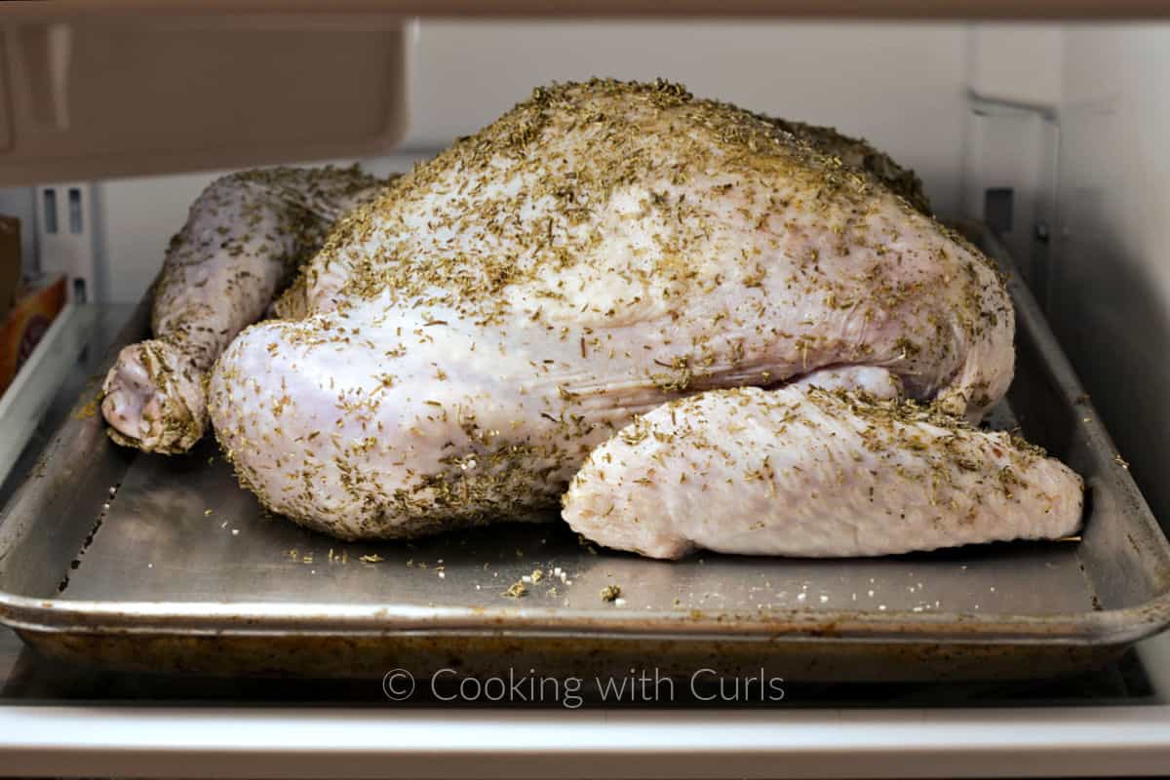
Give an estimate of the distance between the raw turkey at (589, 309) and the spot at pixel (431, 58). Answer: 0.305 metres
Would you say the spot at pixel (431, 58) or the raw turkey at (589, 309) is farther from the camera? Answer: The spot at pixel (431, 58)
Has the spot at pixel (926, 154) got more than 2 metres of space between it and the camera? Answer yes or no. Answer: No
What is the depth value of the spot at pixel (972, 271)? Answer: 0.919 metres
